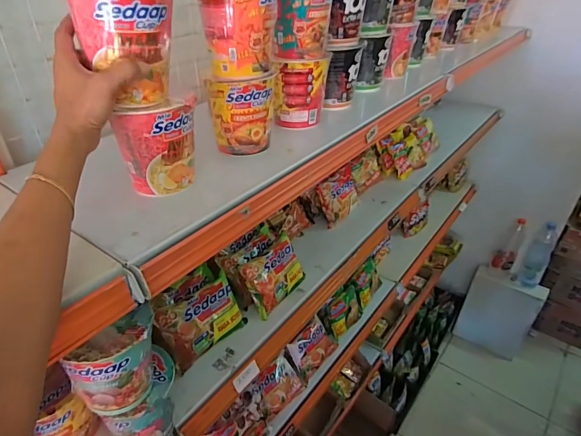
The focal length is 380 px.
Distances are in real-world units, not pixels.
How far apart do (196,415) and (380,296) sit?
846 mm

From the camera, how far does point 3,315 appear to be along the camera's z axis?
9.17 inches

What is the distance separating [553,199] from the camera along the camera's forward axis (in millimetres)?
1982

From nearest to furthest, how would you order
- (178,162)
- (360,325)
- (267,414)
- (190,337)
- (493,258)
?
(178,162)
(190,337)
(267,414)
(360,325)
(493,258)

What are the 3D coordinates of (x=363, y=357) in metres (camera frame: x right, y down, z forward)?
(0.273, 0.543, 1.482)

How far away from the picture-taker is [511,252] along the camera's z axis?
214.9 cm

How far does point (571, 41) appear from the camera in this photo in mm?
1879

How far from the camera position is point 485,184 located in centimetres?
222.6

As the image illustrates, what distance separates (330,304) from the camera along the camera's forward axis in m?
1.124

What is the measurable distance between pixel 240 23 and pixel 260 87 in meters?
0.079

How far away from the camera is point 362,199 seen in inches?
42.00

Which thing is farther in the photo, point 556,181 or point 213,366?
point 556,181

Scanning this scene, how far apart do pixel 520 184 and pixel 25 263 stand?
7.509 ft

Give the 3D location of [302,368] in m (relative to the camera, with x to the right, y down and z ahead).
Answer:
(0.028, 0.397, 0.992)

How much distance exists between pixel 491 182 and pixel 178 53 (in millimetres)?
1933

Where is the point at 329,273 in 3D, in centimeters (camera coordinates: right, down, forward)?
(7.8, 11.9, 81.4)

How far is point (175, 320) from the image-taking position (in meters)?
0.588

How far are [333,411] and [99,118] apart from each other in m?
1.216

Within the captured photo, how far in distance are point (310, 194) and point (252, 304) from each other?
13.70 inches

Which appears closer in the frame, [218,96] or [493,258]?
[218,96]

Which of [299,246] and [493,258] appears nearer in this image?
[299,246]

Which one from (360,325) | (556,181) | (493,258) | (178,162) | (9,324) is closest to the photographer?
(9,324)

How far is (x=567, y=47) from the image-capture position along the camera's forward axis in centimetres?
189.9
